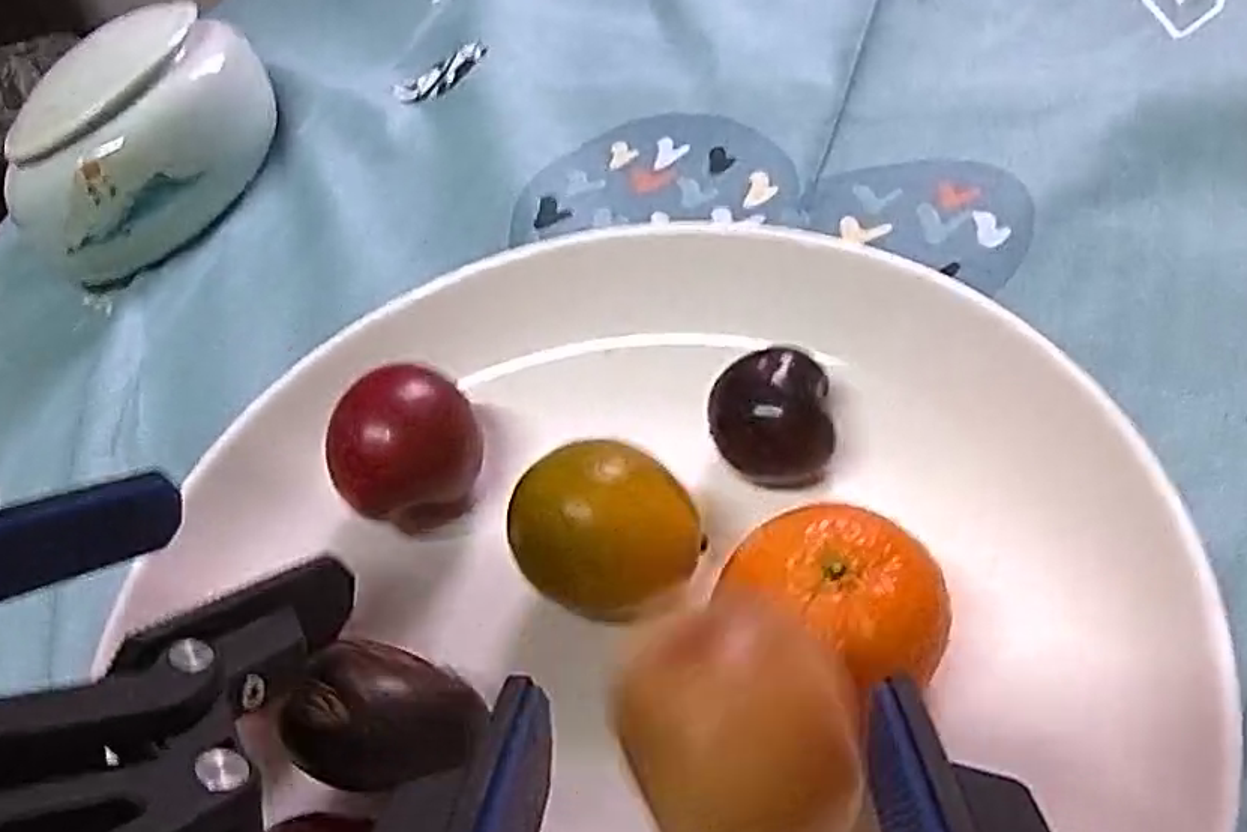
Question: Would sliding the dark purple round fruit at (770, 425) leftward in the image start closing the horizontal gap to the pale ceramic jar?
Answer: yes

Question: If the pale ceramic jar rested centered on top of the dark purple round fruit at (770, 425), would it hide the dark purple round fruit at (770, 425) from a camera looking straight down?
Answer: yes

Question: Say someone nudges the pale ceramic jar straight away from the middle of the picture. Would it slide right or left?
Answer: left

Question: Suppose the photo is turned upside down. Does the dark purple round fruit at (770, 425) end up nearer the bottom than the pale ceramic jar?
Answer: no

